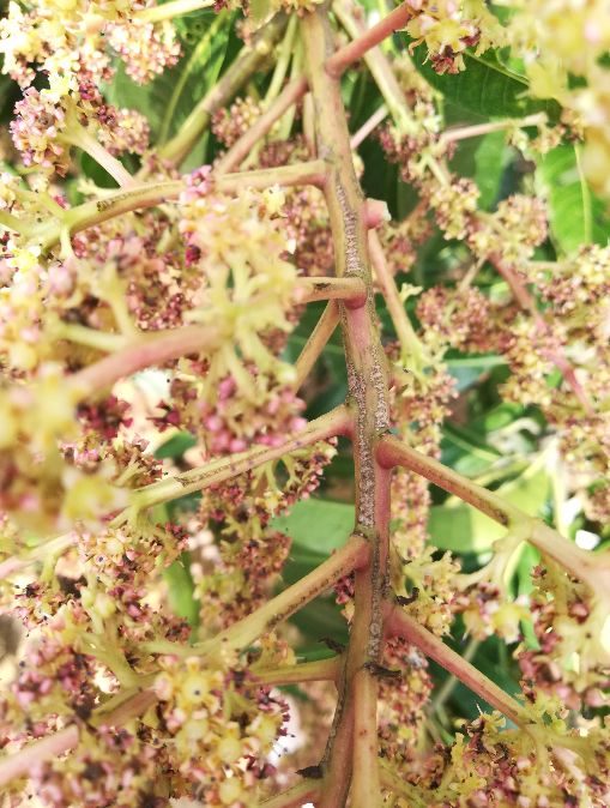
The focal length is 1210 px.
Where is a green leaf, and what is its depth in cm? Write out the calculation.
Location: (484, 86)
Opposite edges: (414, 61), (559, 113)
Size in the image = sqrt((559 - 414)^2 + (113 - 61)^2) = 154 px
True size ≈ 3.9 cm
Distance from the camera = focal length * true size / size in the image = 1210 * 3.9 / 154 = 30.6 cm
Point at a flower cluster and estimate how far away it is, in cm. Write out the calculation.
Location: (218, 725)
Opposite edges: (189, 657), (247, 803)
Size in the image = sqrt((247 - 189)^2 + (803 - 657)^2) = 157 px
True size ≈ 2.5 cm
Distance from the camera = focal length * true size / size in the image = 1210 * 2.5 / 157 = 19.3 cm
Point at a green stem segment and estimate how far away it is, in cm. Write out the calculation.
Location: (170, 193)
Opposite edges: (29, 234), (324, 164)
Size in the image = sqrt((324 - 29)^2 + (234 - 164)^2) = 303 px
True size ≈ 5.5 cm
Distance from the camera = focal length * true size / size in the image = 1210 * 5.5 / 303 = 22.0 cm
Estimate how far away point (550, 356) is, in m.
0.313
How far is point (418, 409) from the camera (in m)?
0.296
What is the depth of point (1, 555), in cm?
22.6
